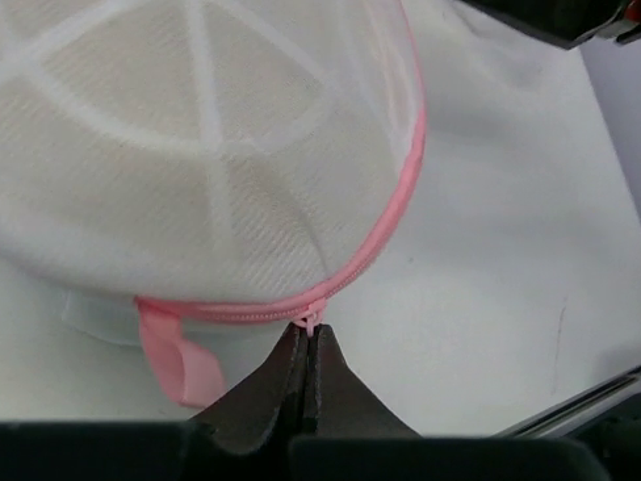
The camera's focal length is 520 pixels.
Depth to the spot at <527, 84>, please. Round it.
56 centimeters

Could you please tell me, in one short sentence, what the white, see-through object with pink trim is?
It is a mesh bag, like those used for laundry.

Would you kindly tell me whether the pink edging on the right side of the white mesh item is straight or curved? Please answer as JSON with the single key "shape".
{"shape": "curved"}

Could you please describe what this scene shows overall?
A white mesh bag with a pink zip lies on a pale surface, with a small pink loop at its edge. The dark gripper at the bottom of the view has its tips at the zip's pull. Parts of other dark objects show at the upper and lower right.

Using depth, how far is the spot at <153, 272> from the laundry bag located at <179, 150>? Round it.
3 centimeters

